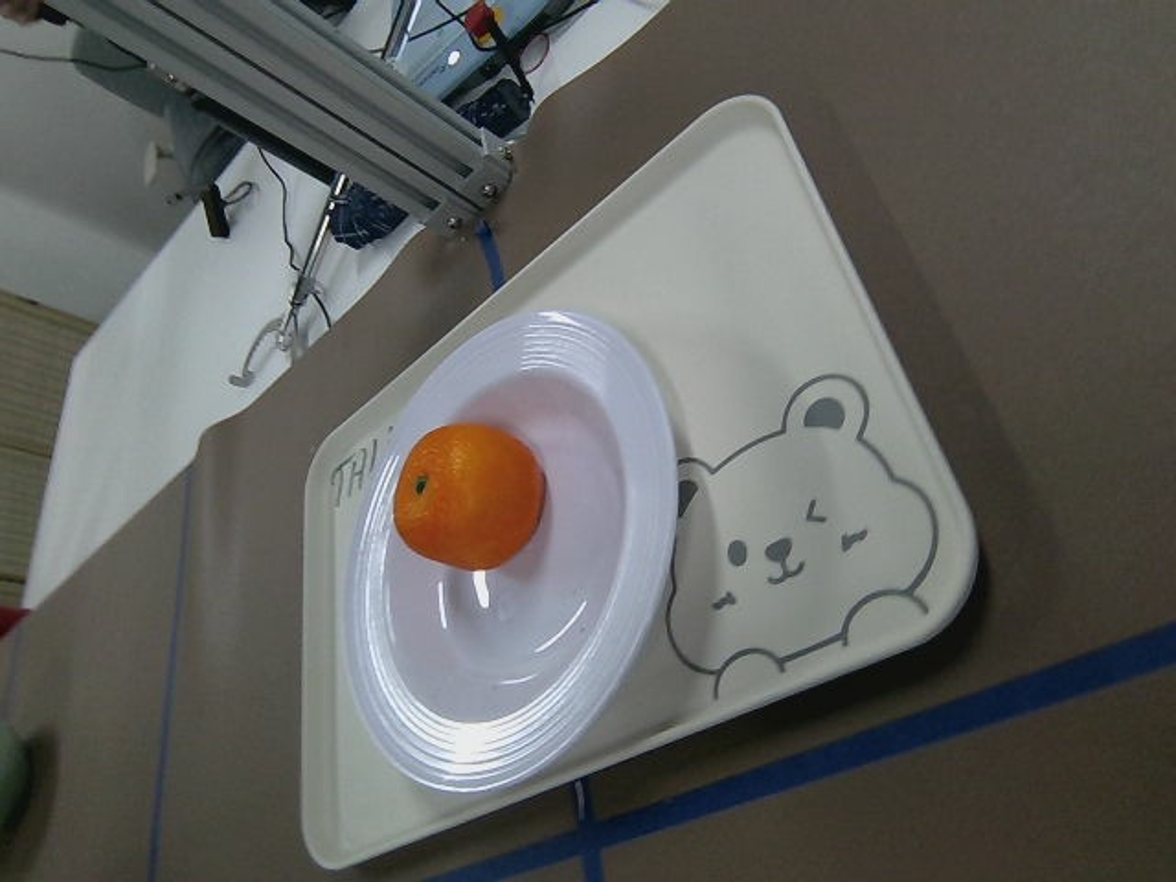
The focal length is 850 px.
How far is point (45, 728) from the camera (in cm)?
80.6
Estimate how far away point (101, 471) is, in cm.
125.6
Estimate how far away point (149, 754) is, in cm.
63.9
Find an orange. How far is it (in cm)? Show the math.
Position in the image: (467, 504)
Opposite edges: (401, 476), (539, 515)
Apparent size = sqrt((539 - 401)^2 + (515 - 476)^2) = 143 px
Actual size ≈ 6.8 cm
Depth = focal length * actual size / apparent size = 850 * 6.8 / 143 = 40.4 cm
